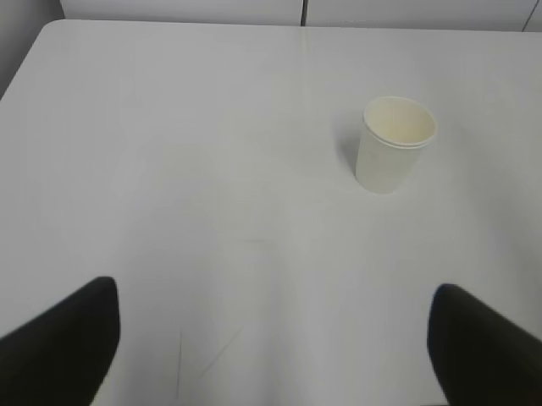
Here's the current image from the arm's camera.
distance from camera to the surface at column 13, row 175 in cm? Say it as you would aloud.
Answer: forty-four centimetres
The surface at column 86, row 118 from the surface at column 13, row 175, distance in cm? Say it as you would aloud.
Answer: eleven centimetres
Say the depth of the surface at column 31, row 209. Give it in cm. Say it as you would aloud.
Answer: forty-one centimetres
